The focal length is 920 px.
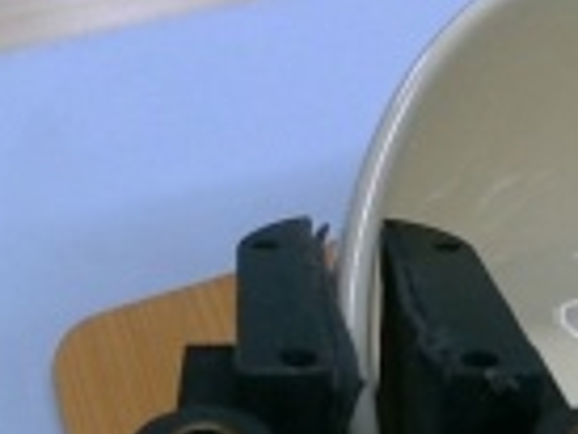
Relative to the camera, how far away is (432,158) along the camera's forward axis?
0.377ft

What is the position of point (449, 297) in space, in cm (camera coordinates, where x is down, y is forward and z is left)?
(0.7, 8.5, -1.5)

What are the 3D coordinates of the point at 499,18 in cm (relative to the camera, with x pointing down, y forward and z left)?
(-2.2, 10.1, -2.3)

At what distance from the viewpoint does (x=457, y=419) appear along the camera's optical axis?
7.3 cm

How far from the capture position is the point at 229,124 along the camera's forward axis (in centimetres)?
24.9

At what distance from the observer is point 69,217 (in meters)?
0.230

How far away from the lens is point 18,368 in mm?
201

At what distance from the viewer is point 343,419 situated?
7.7cm

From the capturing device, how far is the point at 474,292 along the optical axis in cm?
8.5

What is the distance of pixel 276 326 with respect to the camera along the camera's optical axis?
8.2 centimetres

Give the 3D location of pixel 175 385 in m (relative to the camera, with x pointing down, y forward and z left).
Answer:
(0.036, 0.195, 0.024)

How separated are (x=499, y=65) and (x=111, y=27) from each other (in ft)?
0.719

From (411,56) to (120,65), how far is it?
84 mm

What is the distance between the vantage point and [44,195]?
0.234 meters
